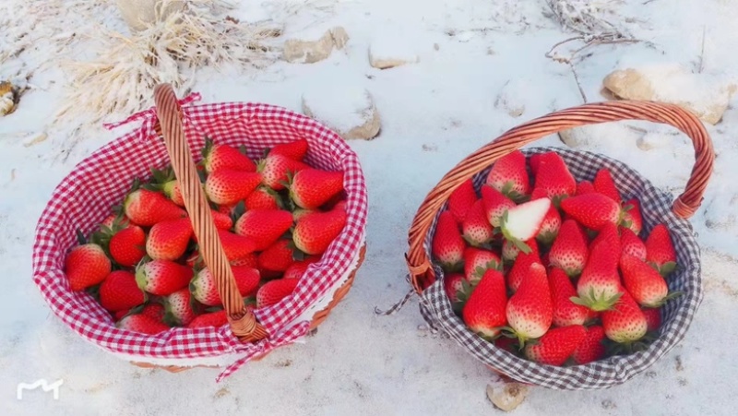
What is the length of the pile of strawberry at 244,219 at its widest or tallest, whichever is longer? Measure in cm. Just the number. 21.3
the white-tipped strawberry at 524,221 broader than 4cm No.
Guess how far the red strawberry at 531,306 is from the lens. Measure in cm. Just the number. 60.0
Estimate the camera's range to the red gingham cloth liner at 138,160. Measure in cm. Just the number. 72.9
